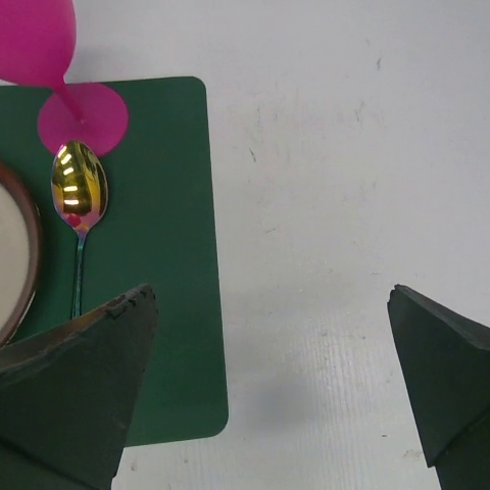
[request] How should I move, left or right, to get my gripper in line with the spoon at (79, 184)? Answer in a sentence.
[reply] In the photo, the spoon at (79, 184) is found to the left of the gripper.
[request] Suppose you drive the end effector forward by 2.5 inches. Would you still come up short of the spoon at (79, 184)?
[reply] yes
